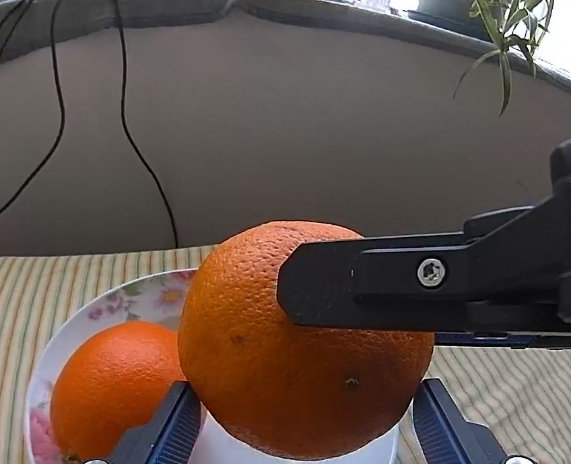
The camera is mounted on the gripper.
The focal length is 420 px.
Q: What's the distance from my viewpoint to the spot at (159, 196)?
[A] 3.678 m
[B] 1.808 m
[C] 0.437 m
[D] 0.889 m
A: C
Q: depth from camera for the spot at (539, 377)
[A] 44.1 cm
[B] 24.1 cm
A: B
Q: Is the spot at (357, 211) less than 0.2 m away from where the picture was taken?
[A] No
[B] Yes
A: A
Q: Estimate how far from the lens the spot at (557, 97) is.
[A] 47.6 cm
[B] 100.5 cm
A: A
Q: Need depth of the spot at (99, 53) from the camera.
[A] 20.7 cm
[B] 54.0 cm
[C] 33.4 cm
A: C
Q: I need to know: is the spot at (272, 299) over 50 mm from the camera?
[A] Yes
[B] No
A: A
